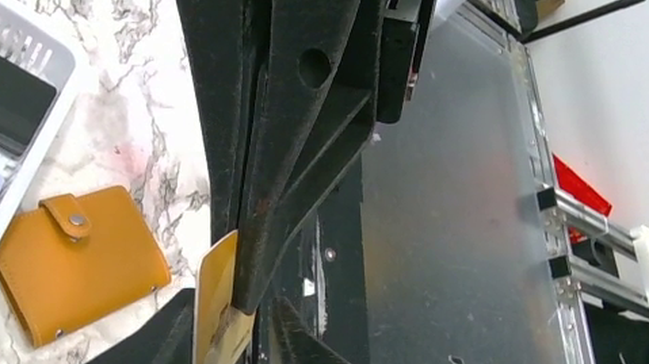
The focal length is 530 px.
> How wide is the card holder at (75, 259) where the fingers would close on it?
4.1 inches
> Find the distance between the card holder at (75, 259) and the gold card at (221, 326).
8.3 inches
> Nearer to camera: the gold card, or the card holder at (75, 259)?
the gold card
